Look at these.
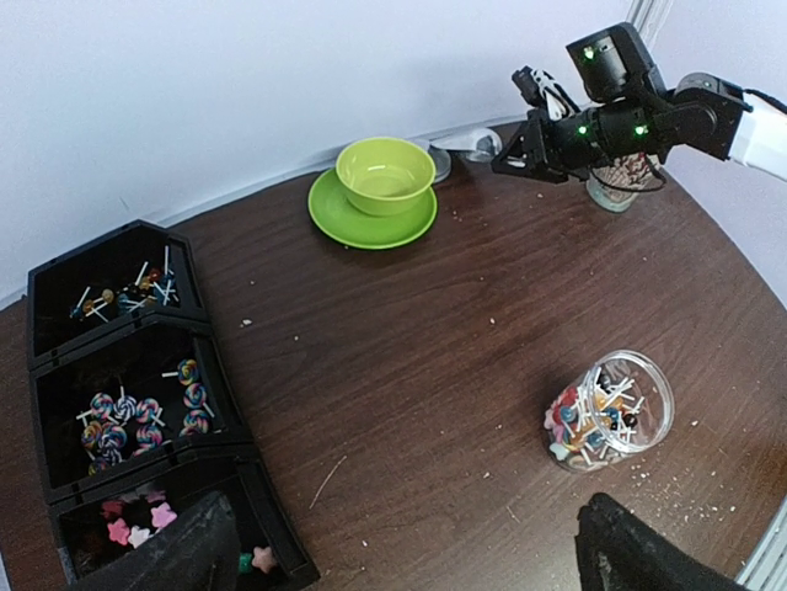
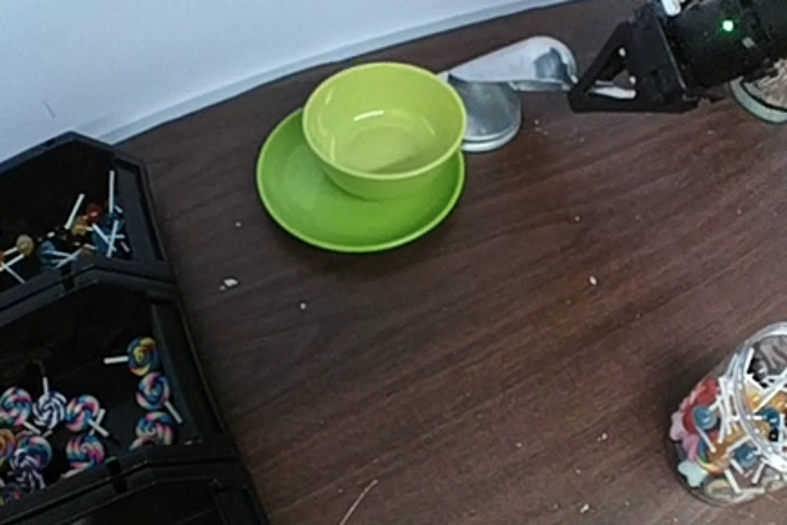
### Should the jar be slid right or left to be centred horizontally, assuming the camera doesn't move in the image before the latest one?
left

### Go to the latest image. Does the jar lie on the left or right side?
right

